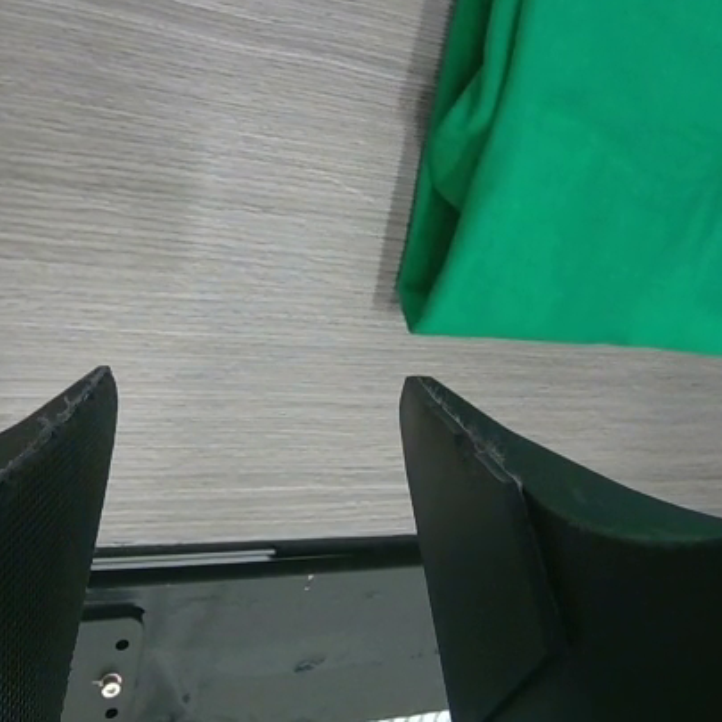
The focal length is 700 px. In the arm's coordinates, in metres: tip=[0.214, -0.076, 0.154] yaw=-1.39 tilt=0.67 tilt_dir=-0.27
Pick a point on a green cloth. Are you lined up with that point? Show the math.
Green cloth: at (601, 200)
Going straight down, the gripper lands at: (149, 247)
Gap right in the picture: about 0.200 m
Gap up in the picture: about 0.013 m
Picture right, in the arm's axes = (cos(yaw), sin(yaw)) = (cos(-1.39), sin(-1.39)) = (0.180, -0.984)
Picture up, in the arm's axes = (-sin(yaw), cos(yaw)) = (0.984, 0.180)
Move = gap right * picture right + gap up * picture up = 0.200 * (0.180, -0.984) + 0.013 * (0.984, 0.180) = (0.049, -0.194) m
Goal = tip + move = (0.214, -0.076) + (0.049, -0.194) = (0.263, -0.270) m
Distance to move = sqrt(0.049^2 + (-0.194)^2) = 0.200 m
Lined up (within 0.02 m)? 0.200 >= 0.02, so no
